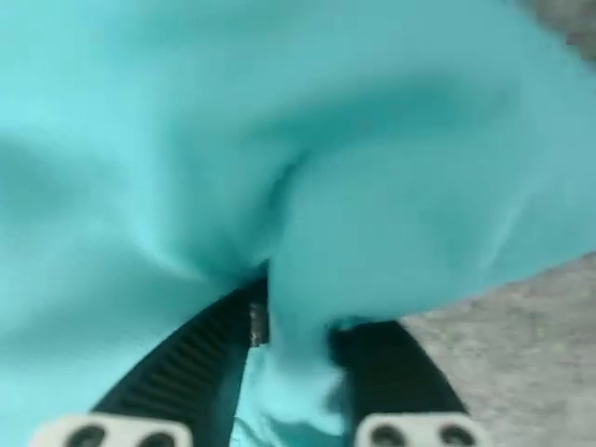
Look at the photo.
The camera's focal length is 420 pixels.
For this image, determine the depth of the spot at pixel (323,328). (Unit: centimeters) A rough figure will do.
12
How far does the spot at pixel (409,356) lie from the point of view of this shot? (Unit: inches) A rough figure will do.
4
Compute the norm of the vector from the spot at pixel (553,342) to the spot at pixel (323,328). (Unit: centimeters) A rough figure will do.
7
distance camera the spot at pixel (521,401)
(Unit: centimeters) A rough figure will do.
13
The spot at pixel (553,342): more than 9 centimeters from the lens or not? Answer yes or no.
yes
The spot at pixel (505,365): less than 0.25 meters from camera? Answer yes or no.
yes
